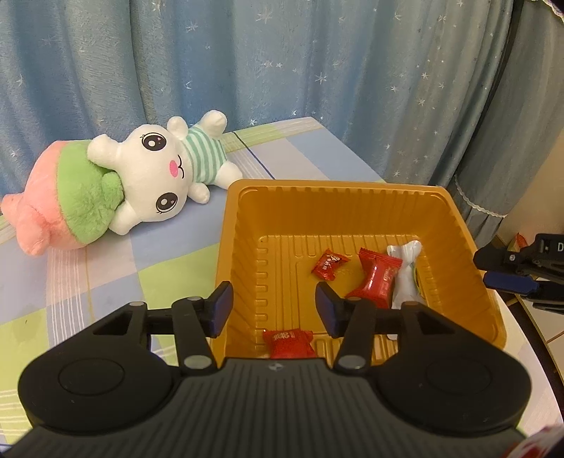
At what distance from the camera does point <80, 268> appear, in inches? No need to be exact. 11
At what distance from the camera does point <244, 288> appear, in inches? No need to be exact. 9
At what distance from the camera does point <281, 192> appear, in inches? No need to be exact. 11
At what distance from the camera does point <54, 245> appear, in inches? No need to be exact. 9
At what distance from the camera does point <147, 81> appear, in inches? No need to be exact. 15
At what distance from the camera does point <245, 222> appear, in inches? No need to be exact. 11
